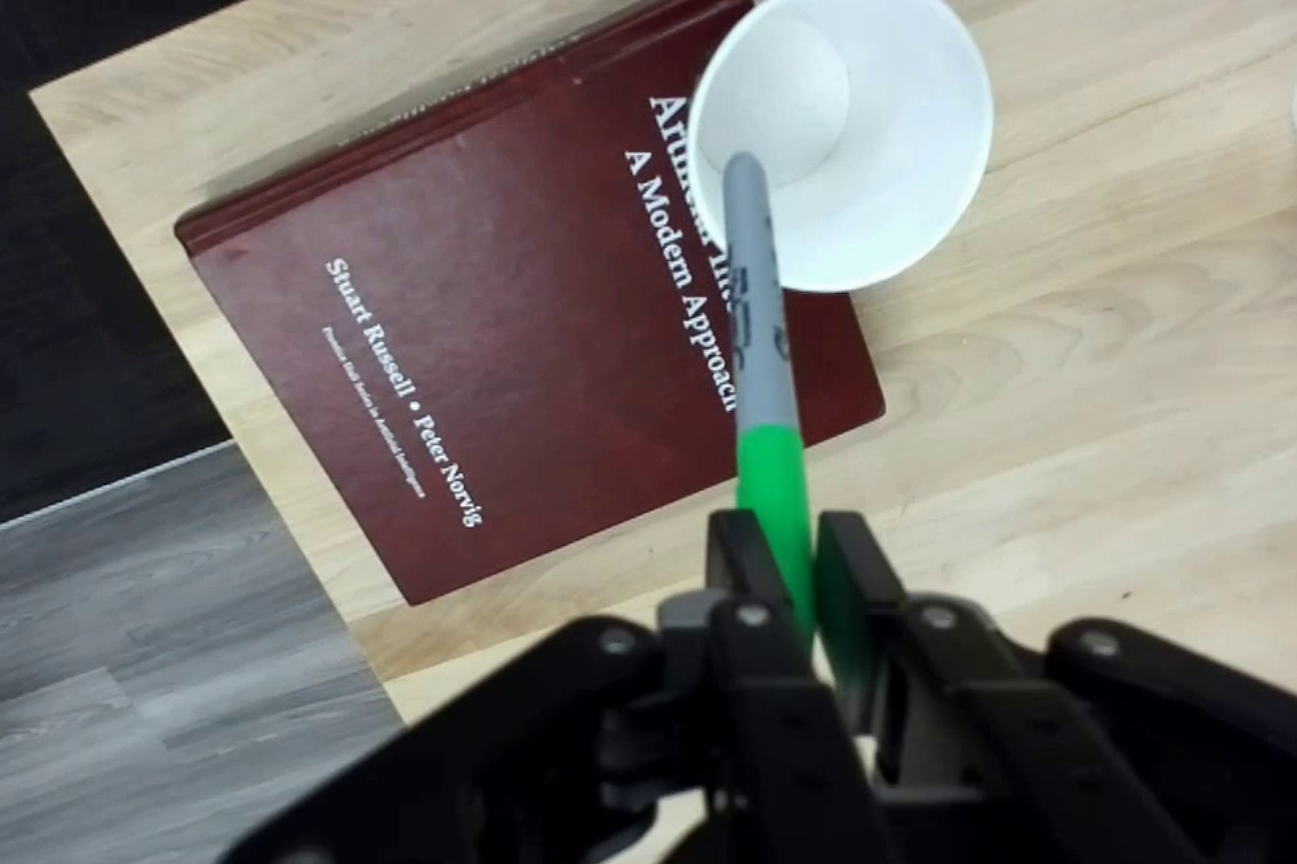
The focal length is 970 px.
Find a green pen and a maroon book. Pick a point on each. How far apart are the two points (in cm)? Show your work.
Green pen: pixel (766, 406), depth ≈ 18.4 cm
Maroon book: pixel (466, 280), depth ≈ 40.0 cm
Difference in the image plane ≈ 11.3 cm
Depth difference = 40.0 - 18.4 = 21.6 cm
Distance = sqrt(difference in the image plane^2 + depth difference^2) = sqrt(11.3^2 + 21.6^2) = 24.4 cm
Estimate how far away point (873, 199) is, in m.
0.30
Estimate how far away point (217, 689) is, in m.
1.57
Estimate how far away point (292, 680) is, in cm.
157.7
